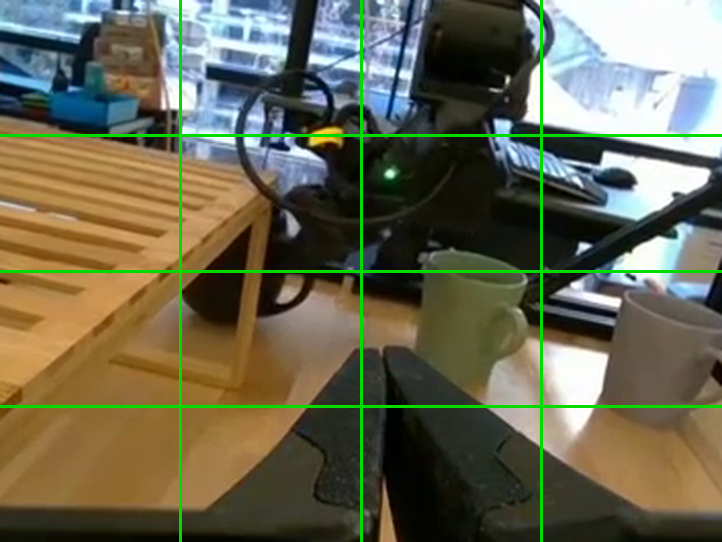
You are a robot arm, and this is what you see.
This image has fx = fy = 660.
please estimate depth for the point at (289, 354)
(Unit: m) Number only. 0.598
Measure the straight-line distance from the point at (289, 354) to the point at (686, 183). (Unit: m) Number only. 3.471
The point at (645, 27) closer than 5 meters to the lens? yes
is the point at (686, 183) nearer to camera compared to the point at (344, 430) no
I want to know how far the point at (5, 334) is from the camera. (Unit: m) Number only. 0.187
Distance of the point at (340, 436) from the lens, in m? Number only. 0.073
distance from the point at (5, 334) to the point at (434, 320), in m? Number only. 0.448
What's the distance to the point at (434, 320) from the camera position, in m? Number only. 0.601
